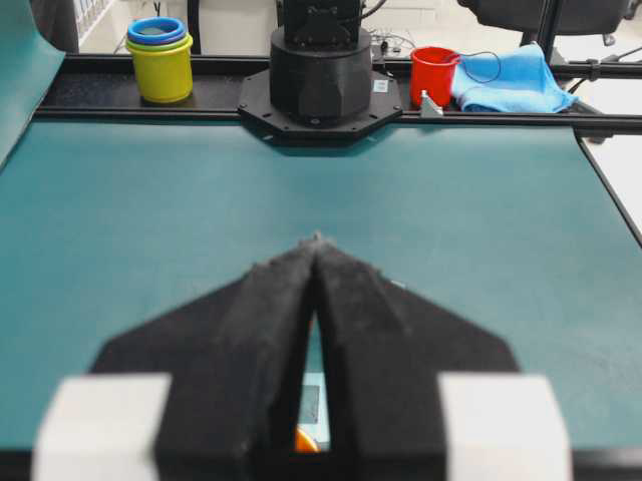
[request] Has pixel <36, 365> got more than 0.3 metres of space between it and the camera? Return a boolean.
[reply] True
[request] Ranking the blue cloth at pixel <512, 80> and pixel <29, 403> by distance from the camera, which comes out farther?
[reply] The blue cloth at pixel <512, 80>
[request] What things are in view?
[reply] A dark gripper, a black robot base, a yellow cup with blue rims inside it, a red cup, a blue cloth, and partly hidden orange and pale items are in view.
[request] Let me know the depth of the red cup at pixel <434, 71>.
[reply] 0.825 metres
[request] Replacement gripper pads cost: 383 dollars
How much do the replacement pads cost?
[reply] The replacement gripper pads cost 383 dollars.
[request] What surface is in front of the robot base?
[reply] A teal tabletop
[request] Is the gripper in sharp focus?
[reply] No, the gripper in the foreground is blurry, while the table behind it is clearer.
